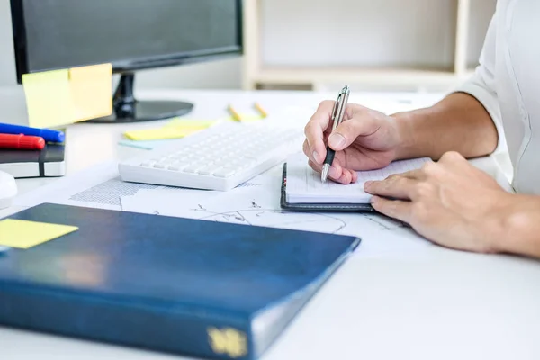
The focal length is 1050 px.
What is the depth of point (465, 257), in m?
1.16
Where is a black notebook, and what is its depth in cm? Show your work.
Pixel: (329, 191)
Endpoints: (281, 194), (430, 160)
Apparent size = √((430 − 281)² + (194 − 160)²) = 153 px
Actual size ≈ 19.0 cm
Distance = focal length × actual size / apparent size = 1050 × 19.0 / 153 = 130.4 cm
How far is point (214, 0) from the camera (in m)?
2.04
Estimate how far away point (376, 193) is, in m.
1.29
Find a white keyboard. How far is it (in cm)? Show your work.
Pixel: (216, 156)
Endpoints: (121, 175), (304, 138)
Apparent size = √((304 − 121)² + (175 − 138)²) = 187 px
Actual size ≈ 26.2 cm
Distance = focal length × actual size / apparent size = 1050 × 26.2 / 187 = 147.1 cm
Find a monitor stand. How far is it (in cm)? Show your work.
Pixel: (139, 106)
Endpoints: (85, 121), (192, 109)
Apparent size = √((192 − 85)² + (121 − 109)²) = 108 px
Actual size ≈ 19.7 cm
Distance = focal length × actual size / apparent size = 1050 × 19.7 / 108 = 191.5 cm
